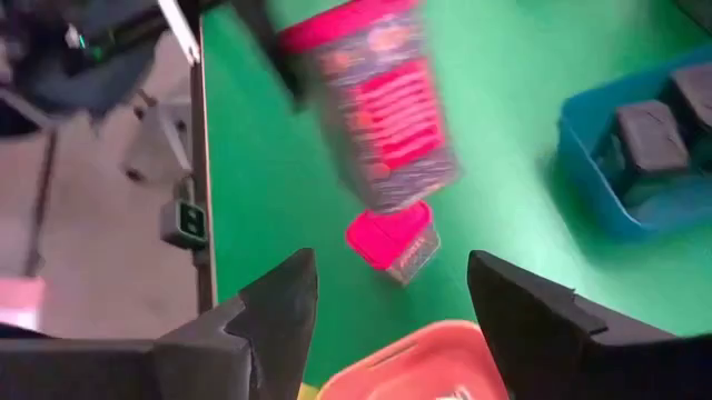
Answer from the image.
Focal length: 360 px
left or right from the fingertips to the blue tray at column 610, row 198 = right
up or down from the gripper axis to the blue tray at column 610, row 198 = down
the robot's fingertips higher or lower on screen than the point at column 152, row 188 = lower
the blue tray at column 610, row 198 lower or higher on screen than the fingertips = higher
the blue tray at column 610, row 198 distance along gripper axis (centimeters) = 16.1
